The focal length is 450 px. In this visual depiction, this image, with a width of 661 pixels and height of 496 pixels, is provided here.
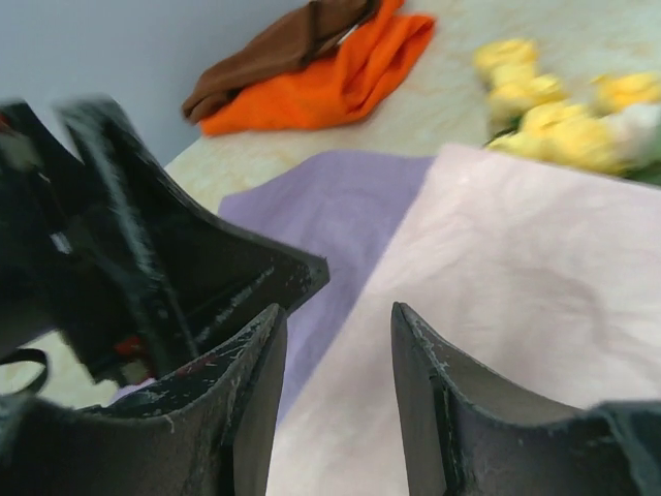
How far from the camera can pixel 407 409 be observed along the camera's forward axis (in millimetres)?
108

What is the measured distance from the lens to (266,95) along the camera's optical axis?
0.472 metres

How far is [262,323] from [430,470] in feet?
0.187

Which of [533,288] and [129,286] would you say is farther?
[533,288]

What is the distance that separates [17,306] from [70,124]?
0.067 meters

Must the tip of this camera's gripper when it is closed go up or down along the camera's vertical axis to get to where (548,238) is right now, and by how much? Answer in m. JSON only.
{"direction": "up", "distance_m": 0.026}

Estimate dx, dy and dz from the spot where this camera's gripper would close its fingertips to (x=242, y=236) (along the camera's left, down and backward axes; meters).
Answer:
(0.034, -0.026, -0.014)

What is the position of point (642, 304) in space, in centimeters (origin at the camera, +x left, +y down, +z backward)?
(-13.2, 2.4, -18.0)

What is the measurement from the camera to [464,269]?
0.773ft

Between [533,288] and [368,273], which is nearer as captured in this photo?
[533,288]

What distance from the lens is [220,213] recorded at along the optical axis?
18.11 inches

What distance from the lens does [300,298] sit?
193 mm

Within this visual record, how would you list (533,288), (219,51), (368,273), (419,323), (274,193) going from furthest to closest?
(219,51) > (274,193) > (368,273) > (533,288) > (419,323)

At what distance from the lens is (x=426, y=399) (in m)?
0.087

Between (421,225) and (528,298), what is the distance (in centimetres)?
7.3

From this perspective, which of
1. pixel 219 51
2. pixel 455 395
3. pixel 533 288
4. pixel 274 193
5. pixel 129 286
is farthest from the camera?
pixel 219 51

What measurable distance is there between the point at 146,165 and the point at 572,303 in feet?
0.602

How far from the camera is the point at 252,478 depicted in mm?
93

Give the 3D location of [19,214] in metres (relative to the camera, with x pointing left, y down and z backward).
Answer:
(0.089, -0.010, -0.131)

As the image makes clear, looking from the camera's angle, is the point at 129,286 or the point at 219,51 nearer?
the point at 129,286

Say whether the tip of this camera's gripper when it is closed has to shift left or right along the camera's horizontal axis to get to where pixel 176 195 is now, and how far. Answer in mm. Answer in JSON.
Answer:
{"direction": "left", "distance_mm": 49}

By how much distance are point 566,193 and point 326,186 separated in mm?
220

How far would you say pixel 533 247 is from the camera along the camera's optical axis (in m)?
0.218

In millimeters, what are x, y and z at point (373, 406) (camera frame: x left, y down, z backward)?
(-23, 85, -239)

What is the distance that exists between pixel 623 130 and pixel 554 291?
116 millimetres

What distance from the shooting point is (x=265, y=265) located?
0.576 feet

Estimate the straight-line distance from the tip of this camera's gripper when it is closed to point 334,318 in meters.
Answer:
0.175
